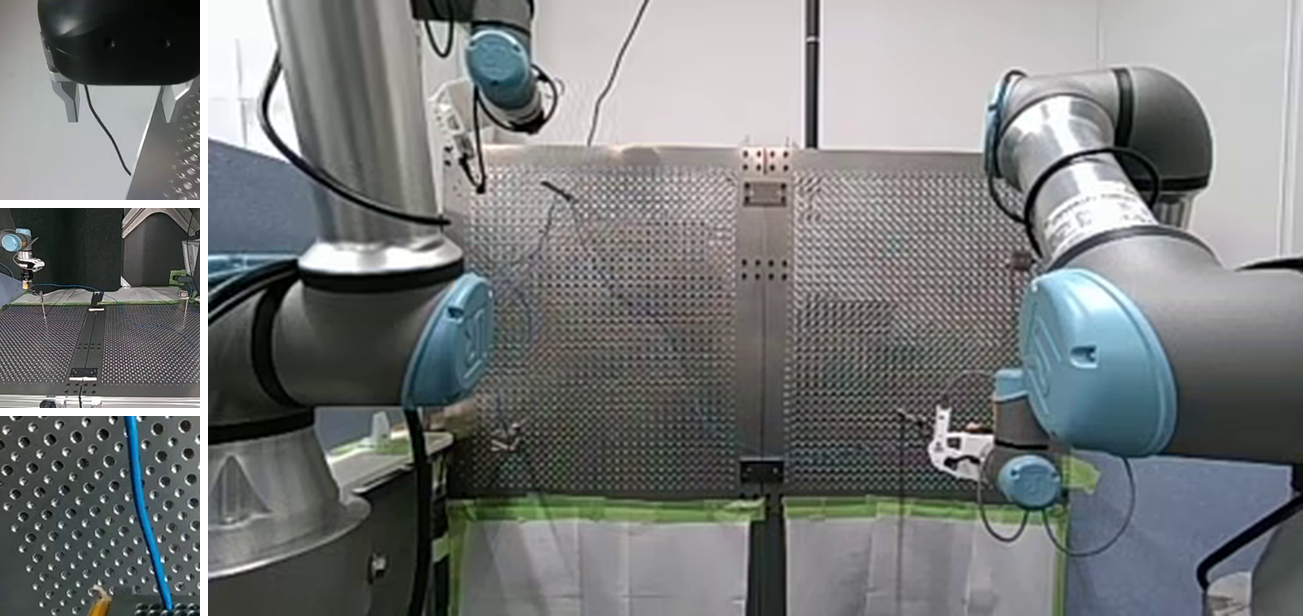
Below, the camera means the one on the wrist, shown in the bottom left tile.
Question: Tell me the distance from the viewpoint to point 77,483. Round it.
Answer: Roughly 0.34 meters from the viewpoint.

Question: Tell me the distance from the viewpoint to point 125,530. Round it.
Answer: Roughly 0.36 meters from the viewpoint.

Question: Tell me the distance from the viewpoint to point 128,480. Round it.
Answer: Roughly 0.33 meters from the viewpoint.

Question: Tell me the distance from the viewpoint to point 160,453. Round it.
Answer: Roughly 0.32 meters from the viewpoint.

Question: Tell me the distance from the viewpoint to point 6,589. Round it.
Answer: Roughly 0.41 meters from the viewpoint.

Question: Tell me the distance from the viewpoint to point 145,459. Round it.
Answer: Roughly 0.32 meters from the viewpoint.

